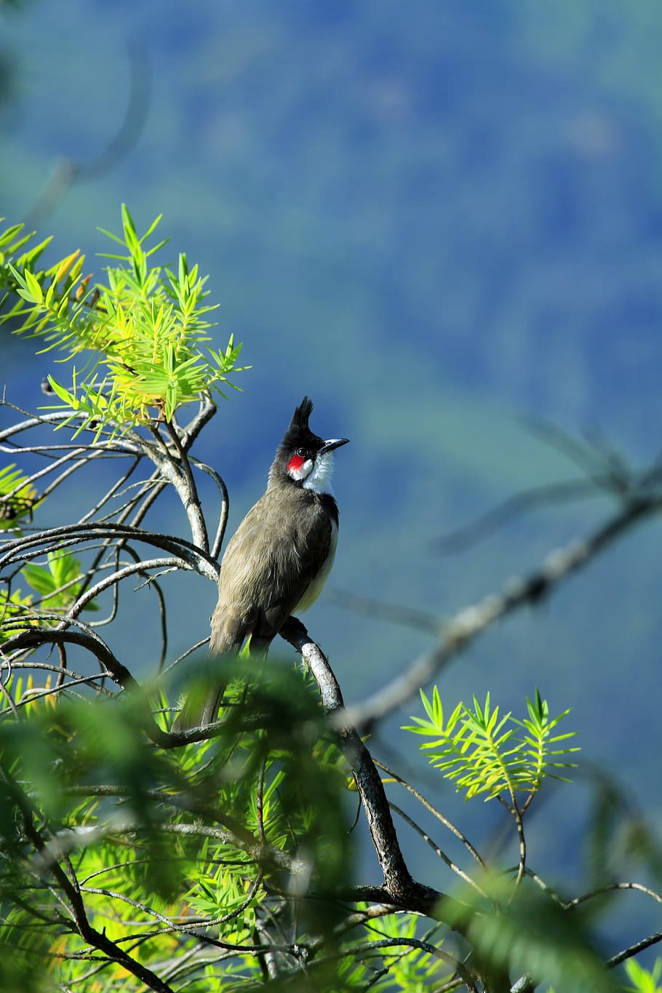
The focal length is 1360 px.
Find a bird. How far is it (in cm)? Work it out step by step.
Position in the image: (275, 554)
Endpoints: (204, 724), (310, 402)
Span in pixels = √((310 − 204)² + (724 − 402)²) = 339 px
Physical span ≈ 19.0 cm
Distance = focal length × physical span ÷ span in pixels = 1360 × 19.0 ÷ 339 = 76.2 cm
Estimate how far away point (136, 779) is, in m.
0.369
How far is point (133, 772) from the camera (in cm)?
36.9
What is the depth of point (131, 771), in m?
0.369
